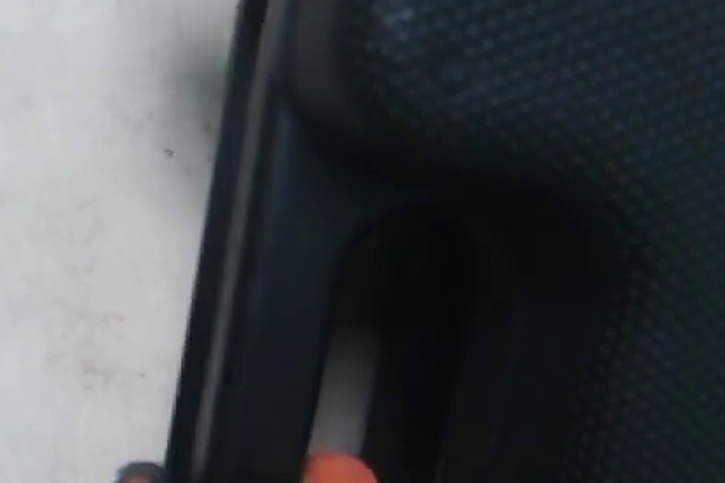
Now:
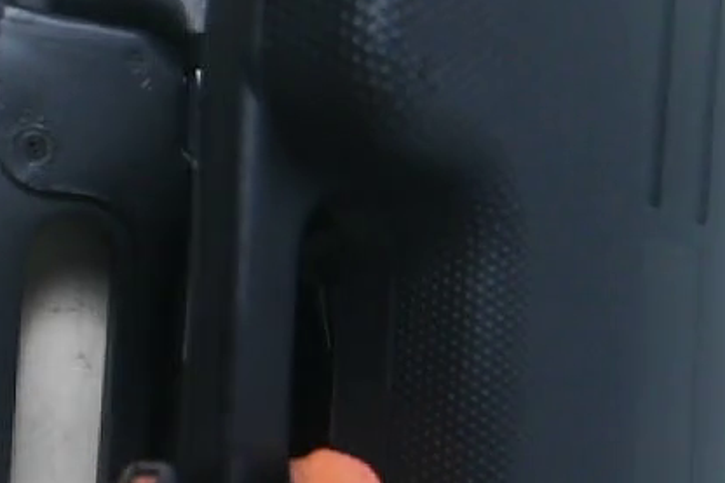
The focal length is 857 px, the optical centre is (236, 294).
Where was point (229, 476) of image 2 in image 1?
moved
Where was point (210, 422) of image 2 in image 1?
moved
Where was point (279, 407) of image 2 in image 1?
moved
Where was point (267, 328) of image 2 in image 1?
moved
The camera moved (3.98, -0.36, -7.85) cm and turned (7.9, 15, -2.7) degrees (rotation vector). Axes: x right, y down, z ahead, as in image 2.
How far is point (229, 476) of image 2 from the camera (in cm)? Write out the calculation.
Match in image 1: it moved, so can't triangulate
Depth ≈ 11.0 cm
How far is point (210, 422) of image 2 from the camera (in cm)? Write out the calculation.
Match in image 1: it moved, so can't triangulate
Depth ≈ 11.2 cm
